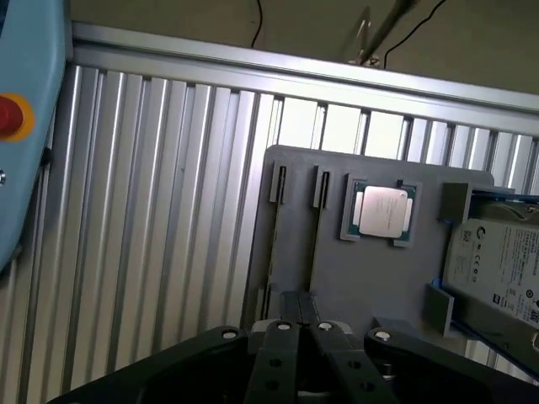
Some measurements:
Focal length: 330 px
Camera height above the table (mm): 305
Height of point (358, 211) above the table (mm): 21
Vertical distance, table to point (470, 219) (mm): 40
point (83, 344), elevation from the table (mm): 0
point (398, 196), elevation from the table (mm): 23
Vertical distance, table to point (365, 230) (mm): 22
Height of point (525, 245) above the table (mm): 98
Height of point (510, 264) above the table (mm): 89
